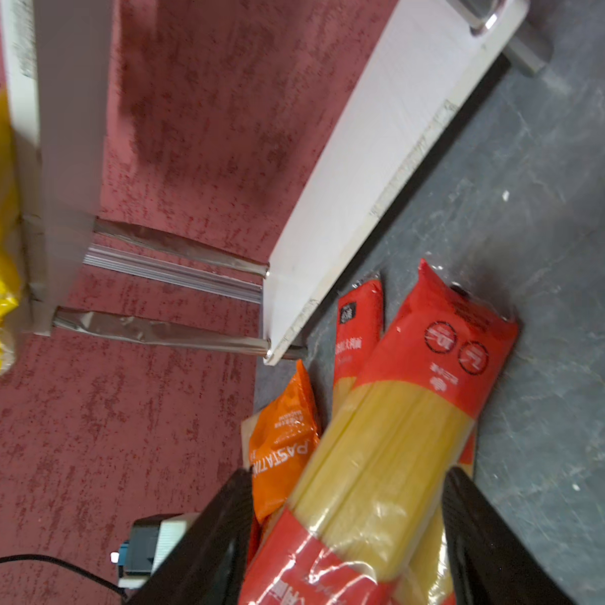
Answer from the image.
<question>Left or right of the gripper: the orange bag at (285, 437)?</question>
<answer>left</answer>
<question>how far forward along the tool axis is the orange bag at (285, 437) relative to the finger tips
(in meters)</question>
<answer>0.267</answer>
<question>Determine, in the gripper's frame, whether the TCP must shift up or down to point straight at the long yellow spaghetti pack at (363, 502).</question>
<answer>down</answer>
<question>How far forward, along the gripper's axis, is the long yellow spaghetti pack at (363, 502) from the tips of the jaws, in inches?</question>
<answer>2.9</answer>
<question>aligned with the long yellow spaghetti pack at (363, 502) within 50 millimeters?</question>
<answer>no</answer>
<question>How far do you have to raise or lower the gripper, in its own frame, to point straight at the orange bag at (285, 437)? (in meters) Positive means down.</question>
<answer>0.280</answer>
